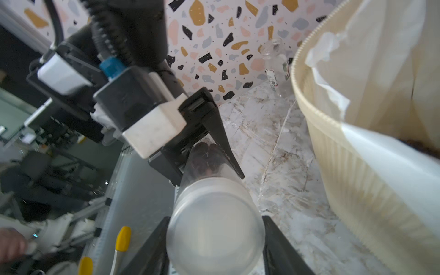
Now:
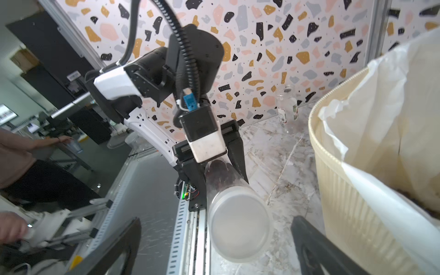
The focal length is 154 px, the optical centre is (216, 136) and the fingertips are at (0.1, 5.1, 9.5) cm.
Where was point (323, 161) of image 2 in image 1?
[315, 125]
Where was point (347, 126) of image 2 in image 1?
[346, 70]
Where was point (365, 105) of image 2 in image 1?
[370, 35]
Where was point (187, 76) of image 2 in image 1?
[102, 37]
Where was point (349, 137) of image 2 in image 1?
[350, 86]
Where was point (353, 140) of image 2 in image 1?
[355, 89]
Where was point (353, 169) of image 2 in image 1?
[354, 129]
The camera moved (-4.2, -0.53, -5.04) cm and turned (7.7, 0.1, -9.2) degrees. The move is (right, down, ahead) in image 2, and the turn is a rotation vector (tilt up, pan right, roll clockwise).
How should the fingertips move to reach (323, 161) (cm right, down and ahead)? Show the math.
Same point in image 1: (315, 125)
Lens distortion: small
With the camera's turn undone = (315, 125) rotated by (-7.7, -0.1, 9.2) degrees = (314, 162)
Shift in x = 314 − 323 = -9 px, too small to triangulate
Depth by eye ≈ 16.2 cm
Right of the camera ≈ 11.2 cm
Down from the camera ≈ 2.4 cm
Offset = (right, down, depth) − fingertips = (11.2, 2.4, 16.2) − (0.1, 5.1, 9.5) = (11.1, -2.7, 6.7) cm
Between the fingers? no
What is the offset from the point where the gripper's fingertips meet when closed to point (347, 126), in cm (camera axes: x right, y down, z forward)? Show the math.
Same point in image 1: (346, 70)
Lens distortion: small, but non-square pixels can throw off triangulation
Depth by eye ≈ 21.8 cm
Right of the camera = (x − centre x) × depth ÷ focal length = (347 − 216) × 21.8 ÷ 154 = 18.5 cm
Down from the camera = (y − centre y) × depth ÷ focal length = (126 − 136) × 21.8 ÷ 154 = -1.4 cm
Offset = (right, down, depth) − fingertips = (18.5, -1.4, 21.8) − (0.1, 5.1, 9.5) = (18.4, -6.5, 12.3) cm
Between the fingers? no
